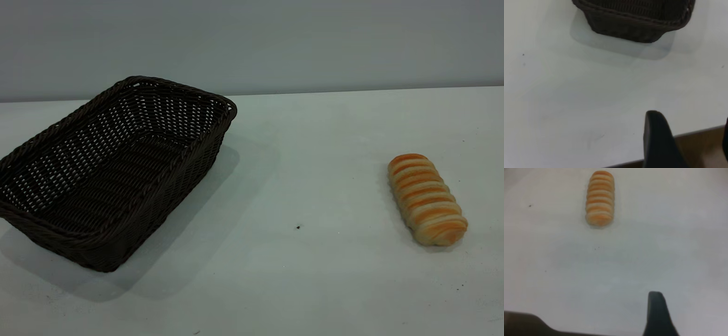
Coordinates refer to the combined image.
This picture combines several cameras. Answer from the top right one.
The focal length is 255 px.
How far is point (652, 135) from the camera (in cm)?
9.9
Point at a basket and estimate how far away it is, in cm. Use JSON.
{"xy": [638, 5], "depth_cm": 53.0}
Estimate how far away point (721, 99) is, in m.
0.46
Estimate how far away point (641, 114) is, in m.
0.45
